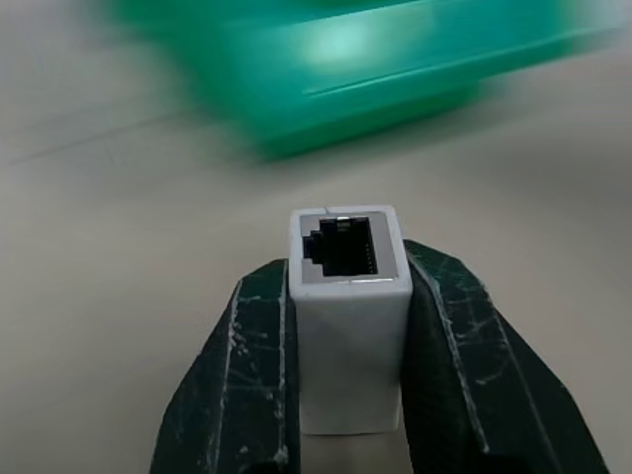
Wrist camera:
Work out how far the spot at (358,377) is from the camera's viewpoint. (Unit: meters) Number only.
Answer:
0.088
The white coupler near (348,326) is less than 0.13 meters from camera, true?
Answer:
Yes.
Of the spot at (418,282) and the spot at (289,467), which has the smaller depth?
Answer:
spot at (289,467)
Between the spot at (415,248) and the spot at (98,178), which is nearer the lens?
Answer:
spot at (415,248)
Measure how far the white coupler near (348,326) and the spot at (289,467) are from each other. (Unit: meters) Number only.
Answer:
0.028
How far does the camera sit from the spot at (428,75)? (Unit: meters) Number only.
Answer:
0.167
What depth does the camera see the spot at (379,57) at? (Unit: meters) Number only.
Answer:
0.158
